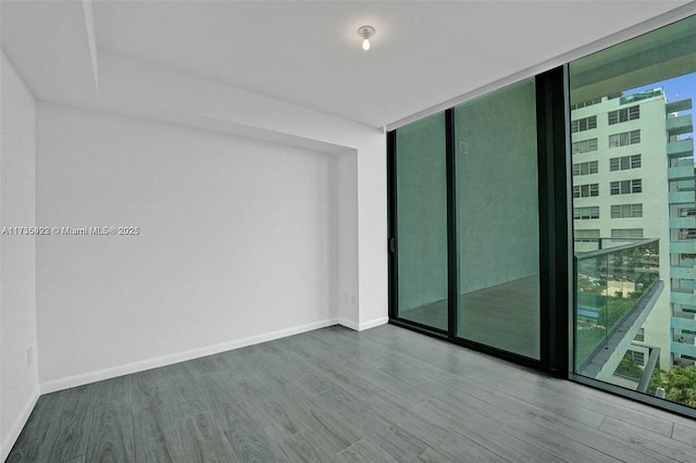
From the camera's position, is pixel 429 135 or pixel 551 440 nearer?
pixel 551 440

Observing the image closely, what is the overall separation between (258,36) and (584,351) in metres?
3.50

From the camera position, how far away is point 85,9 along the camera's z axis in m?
1.56

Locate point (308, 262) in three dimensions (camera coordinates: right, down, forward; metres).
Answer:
(-0.49, 0.39, 4.00)

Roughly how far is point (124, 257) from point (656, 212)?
164 inches

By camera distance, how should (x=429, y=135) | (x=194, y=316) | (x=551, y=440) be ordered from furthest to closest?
(x=429, y=135)
(x=194, y=316)
(x=551, y=440)

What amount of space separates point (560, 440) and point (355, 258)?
2590 millimetres

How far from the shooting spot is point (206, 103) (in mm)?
2807

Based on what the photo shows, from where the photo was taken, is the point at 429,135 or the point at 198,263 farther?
the point at 429,135

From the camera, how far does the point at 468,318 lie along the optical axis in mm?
3467

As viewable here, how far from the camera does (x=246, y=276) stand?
11.5 ft

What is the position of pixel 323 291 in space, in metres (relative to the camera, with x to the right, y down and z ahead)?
(-0.32, 0.78, 4.15)

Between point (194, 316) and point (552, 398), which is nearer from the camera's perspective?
point (552, 398)

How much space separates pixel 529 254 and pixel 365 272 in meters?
1.83

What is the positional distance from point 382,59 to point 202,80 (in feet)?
5.11

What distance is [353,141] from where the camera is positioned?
388 centimetres

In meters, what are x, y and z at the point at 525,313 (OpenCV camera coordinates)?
(1.67, 0.77, 3.01)

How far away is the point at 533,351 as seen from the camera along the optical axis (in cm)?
291

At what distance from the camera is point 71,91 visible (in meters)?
2.34

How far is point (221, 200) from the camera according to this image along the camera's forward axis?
331cm

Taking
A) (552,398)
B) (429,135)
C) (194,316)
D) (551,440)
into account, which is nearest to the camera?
(551,440)

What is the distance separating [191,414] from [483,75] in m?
3.50

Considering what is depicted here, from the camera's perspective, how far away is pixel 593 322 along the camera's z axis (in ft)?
8.60
